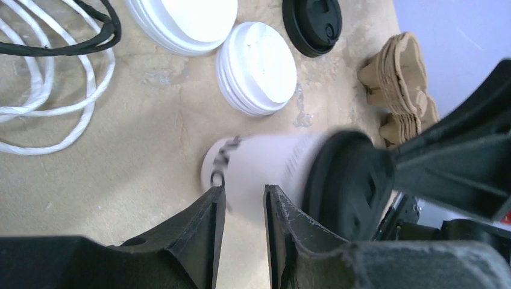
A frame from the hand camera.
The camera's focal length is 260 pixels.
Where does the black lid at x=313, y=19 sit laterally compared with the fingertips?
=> right by 3 inches
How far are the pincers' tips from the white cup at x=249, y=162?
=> 1 inch
